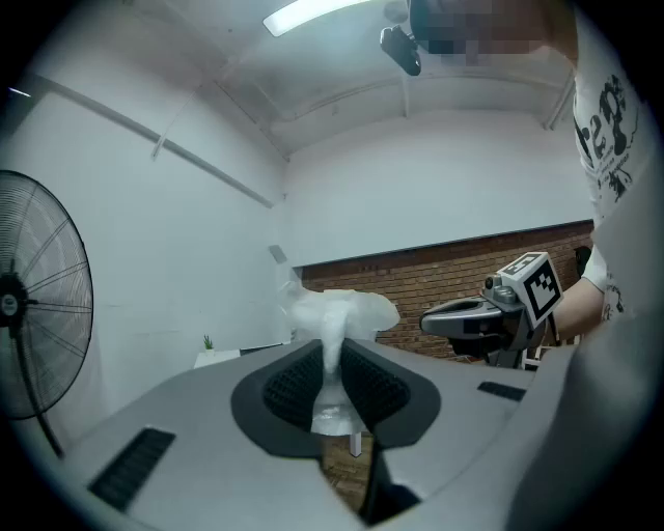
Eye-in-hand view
3 metres — is the spot at (x=236, y=243) closer than that to the camera? Answer yes or no.
Yes.
Depth order question: does the spot at (x=331, y=143) come after the spot at (x=437, y=345) going away from the camera? Answer yes or no.
Yes.
I'm trying to figure out if the spot at (x=341, y=143) or the spot at (x=389, y=277) is closer to the camera. Which?
spot at (x=389, y=277)
How far back from the lens is the spot at (x=301, y=275)? Measure in m. Digits only.
2.07
